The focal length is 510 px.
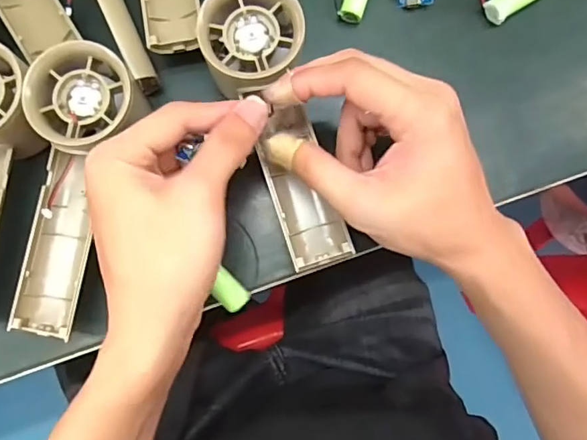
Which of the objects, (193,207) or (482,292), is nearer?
(193,207)

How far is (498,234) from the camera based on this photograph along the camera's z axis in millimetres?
268

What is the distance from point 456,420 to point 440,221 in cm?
27.2

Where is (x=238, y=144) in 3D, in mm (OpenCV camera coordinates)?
(-26, -36, 239)

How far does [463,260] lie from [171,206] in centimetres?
14.7

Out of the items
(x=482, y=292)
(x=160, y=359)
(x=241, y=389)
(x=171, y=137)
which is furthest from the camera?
(x=241, y=389)

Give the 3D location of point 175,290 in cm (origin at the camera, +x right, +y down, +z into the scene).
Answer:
(-4.8, 2.9, 20.8)

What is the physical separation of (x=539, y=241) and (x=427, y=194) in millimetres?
800

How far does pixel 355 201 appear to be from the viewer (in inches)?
9.67

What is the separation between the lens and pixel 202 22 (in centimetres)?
26.6

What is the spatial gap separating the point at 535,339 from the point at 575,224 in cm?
70.1

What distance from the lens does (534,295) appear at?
278 millimetres

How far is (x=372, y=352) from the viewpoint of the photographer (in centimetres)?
48.9

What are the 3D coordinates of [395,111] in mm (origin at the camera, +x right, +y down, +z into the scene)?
(44, -48, 228)

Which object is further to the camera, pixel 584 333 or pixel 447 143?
pixel 584 333

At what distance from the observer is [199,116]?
0.789ft

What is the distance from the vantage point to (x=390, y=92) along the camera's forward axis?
8.95 inches

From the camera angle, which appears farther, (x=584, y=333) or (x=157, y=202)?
(x=584, y=333)

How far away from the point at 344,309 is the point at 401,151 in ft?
0.986

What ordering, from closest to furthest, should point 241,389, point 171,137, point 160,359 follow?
point 160,359 → point 171,137 → point 241,389

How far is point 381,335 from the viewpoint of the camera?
493 mm

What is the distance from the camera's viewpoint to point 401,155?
23.4cm

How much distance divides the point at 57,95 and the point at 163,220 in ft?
0.380
